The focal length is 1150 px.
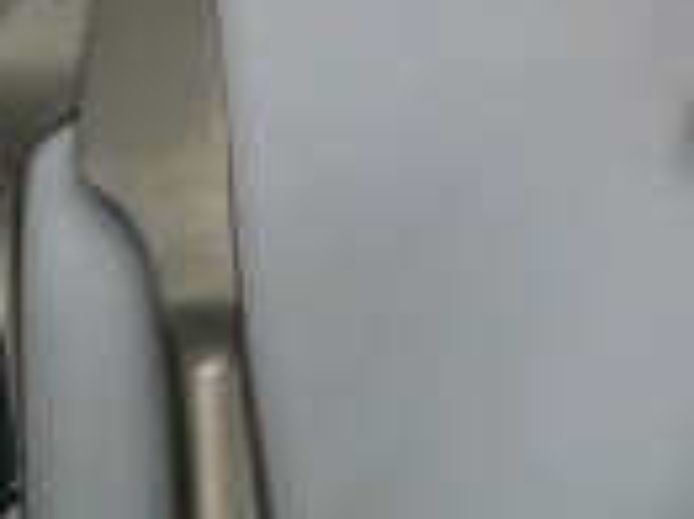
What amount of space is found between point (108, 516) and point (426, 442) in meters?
0.04

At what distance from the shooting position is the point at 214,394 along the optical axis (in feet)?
0.47

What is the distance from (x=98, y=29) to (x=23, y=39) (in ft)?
0.04

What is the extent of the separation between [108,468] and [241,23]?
0.259 feet

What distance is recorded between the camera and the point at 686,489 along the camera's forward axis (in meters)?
0.14

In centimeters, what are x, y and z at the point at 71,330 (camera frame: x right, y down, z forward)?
(-3.5, 0.9, 15.2)

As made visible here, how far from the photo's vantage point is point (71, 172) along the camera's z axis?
16.7cm

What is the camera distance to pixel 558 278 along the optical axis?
6.30 inches

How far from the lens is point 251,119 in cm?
17.6

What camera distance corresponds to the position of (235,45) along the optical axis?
0.608 feet

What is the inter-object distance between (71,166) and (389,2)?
2.36 inches

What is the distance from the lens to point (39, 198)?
164mm

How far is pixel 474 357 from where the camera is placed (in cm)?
15.2

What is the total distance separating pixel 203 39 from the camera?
7.04 inches

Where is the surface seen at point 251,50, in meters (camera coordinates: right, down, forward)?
(-0.015, -0.034, 0.184)

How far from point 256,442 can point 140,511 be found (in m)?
0.01

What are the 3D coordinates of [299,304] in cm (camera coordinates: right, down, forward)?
(-0.6, 0.6, 15.6)

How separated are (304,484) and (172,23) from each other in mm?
78
